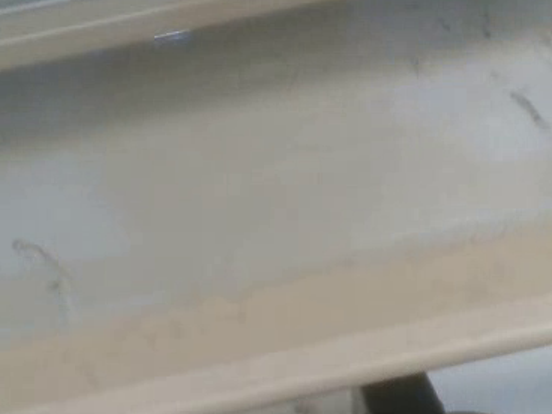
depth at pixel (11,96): 39.8 centimetres.
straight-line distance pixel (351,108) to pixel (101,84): 11.0 centimetres.
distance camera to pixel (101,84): 40.0 centimetres.
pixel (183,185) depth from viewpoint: 38.3 centimetres.
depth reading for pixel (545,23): 39.7 centimetres.
